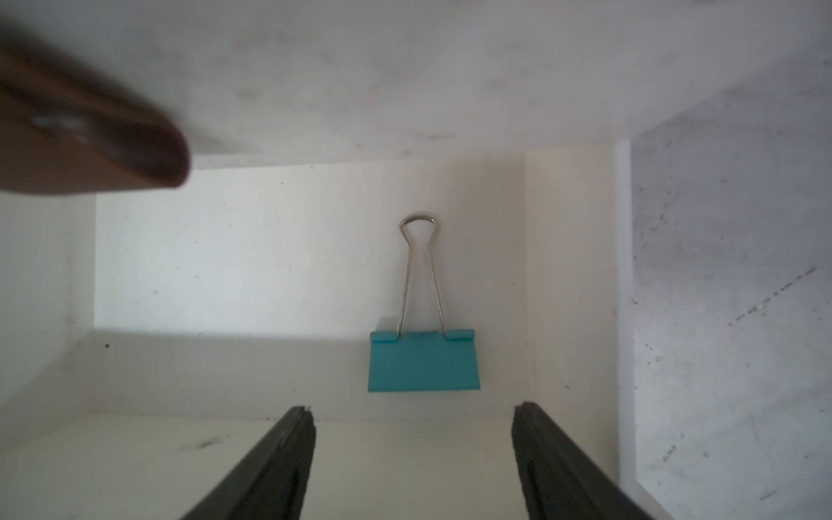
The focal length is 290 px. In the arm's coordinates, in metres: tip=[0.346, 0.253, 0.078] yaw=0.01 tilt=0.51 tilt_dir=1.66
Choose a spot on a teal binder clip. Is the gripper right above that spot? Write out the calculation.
Teal binder clip: at (417, 362)
Going straight down, the gripper lands at: (415, 375)
Gap right in the picture ≈ 0.001 m
Gap up in the picture ≈ 0.005 m
Picture right, in the arm's axes = (cos(yaw), sin(yaw)) = (cos(0.01), sin(0.01)) = (1.000, 0.010)
Picture up, in the arm's axes = (-sin(yaw), cos(yaw)) = (-0.010, 1.000)
Move = gap right × picture right + gap up × picture up = 0.001 × (1.000, 0.010) + 0.005 × (-0.010, 1.000) = (0.001, 0.005) m
New position = tip + move = (0.346, 0.253) + (0.001, 0.005) = (0.347, 0.258) m
Length of the move = √(0.001² + 0.005²) = 0.005 m
Lined up (within 0.02 m)? 0.005 < 0.02, so yes
